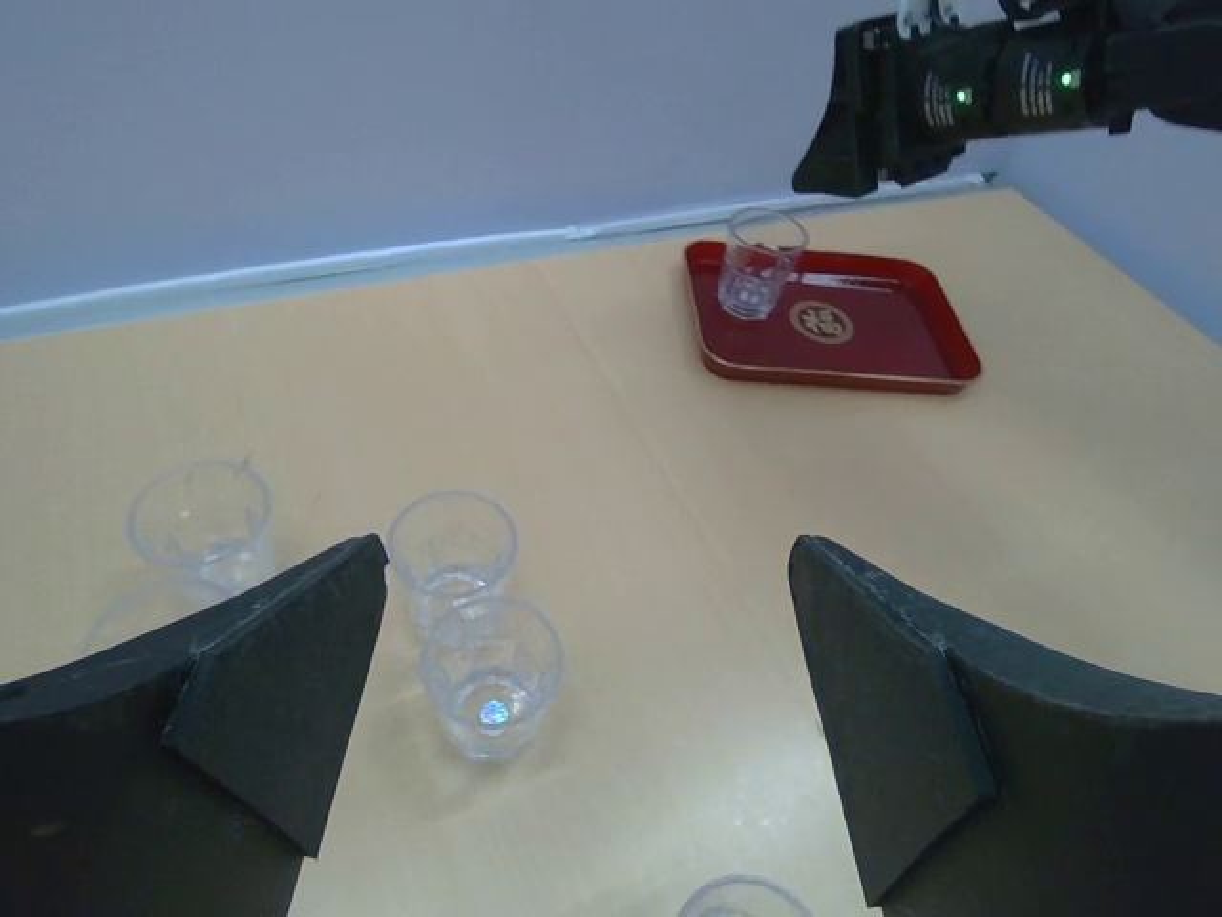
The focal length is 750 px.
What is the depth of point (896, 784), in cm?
9.8
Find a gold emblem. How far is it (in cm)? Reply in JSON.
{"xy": [821, 323], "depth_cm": 63.7}
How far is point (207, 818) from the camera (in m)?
0.086
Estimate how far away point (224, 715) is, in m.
0.090
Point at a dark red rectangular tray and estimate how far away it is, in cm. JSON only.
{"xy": [860, 319], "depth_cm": 64.9}
